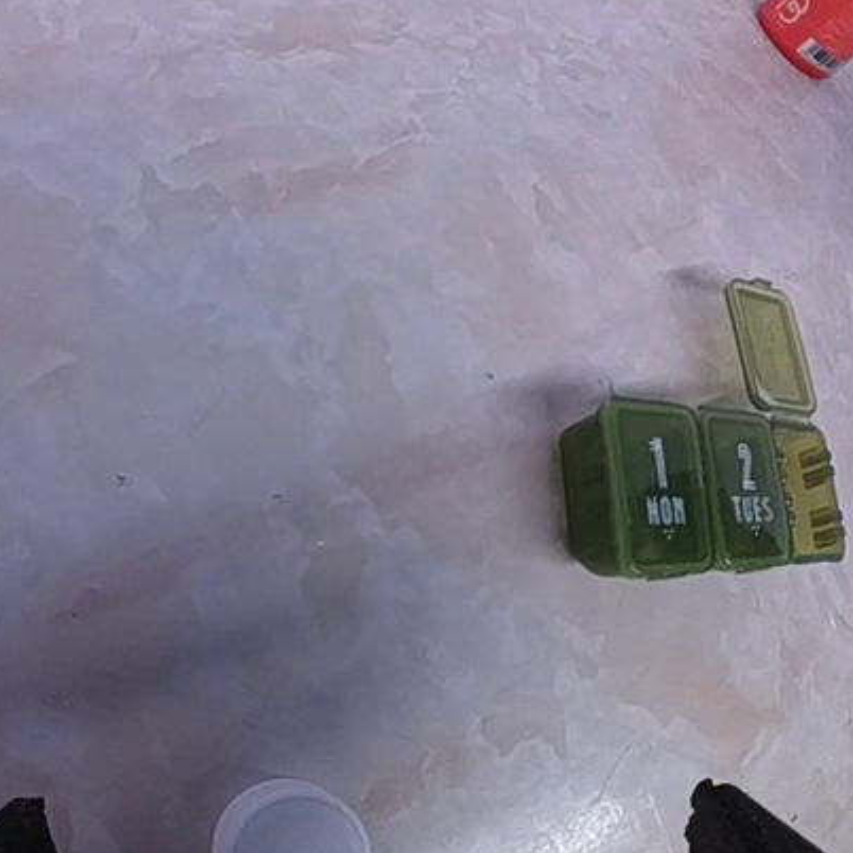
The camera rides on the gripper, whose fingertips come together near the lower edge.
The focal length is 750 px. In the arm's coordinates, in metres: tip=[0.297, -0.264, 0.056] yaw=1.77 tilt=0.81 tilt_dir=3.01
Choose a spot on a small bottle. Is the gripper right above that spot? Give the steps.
Small bottle: pixel (834, 5)
Where the gripper would land: (293, 800)
Gap right in the picture: about 0.241 m
Gap up in the picture: about 0.304 m
Picture right, in the arm's axes = (cos(yaw), sin(yaw)) = (cos(1.77), sin(1.77)) = (-0.198, 0.980)
Picture up, in the arm's axes = (-sin(yaw), cos(yaw)) = (-0.980, -0.198)
Move = gap right * picture right + gap up * picture up = 0.241 * (-0.198, 0.980) + 0.304 * (-0.980, -0.198) = (-0.346, 0.176) m
New position = tip + move = (0.297, -0.264) + (-0.346, 0.176) = (-0.049, -0.088) m
Distance to move = sqrt((-0.346)^2 + 0.176^2) = 0.388 m
Lined up (within 0.02 m)? 0.388 >= 0.02, so no
